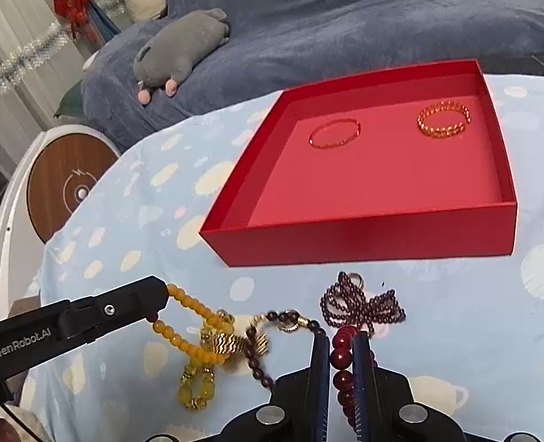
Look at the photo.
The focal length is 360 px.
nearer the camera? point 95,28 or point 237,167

point 237,167

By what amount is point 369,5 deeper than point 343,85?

21.6 inches

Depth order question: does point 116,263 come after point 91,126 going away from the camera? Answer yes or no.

no

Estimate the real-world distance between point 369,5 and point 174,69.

26.8 inches

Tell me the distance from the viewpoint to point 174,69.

45.6 inches

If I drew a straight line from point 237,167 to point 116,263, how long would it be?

8.5 inches

